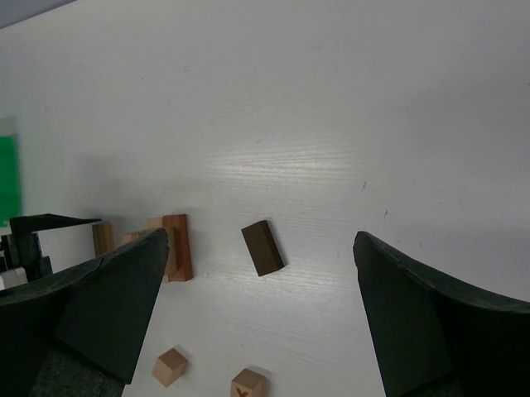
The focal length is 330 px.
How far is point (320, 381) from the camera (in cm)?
36.6
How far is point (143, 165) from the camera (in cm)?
47.5
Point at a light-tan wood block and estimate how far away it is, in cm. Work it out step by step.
Pixel: (249, 384)
Edge pixels: (232, 382), (265, 382)
Size in the image = 265 − 232 = 33 px
Real size ≈ 4.1 cm
Distance = focal length × real size ÷ size in the image = 330 × 4.1 ÷ 33 = 41.0 cm
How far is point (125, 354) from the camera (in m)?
0.11
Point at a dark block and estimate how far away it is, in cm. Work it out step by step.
Pixel: (263, 251)
Edge pixels: (253, 224), (271, 271)
Size in the image = √((271 − 253)² + (271 − 224)²) = 50 px
Real size ≈ 5.9 cm
Distance = focal length × real size ÷ size in the image = 330 × 5.9 ÷ 50 = 38.9 cm
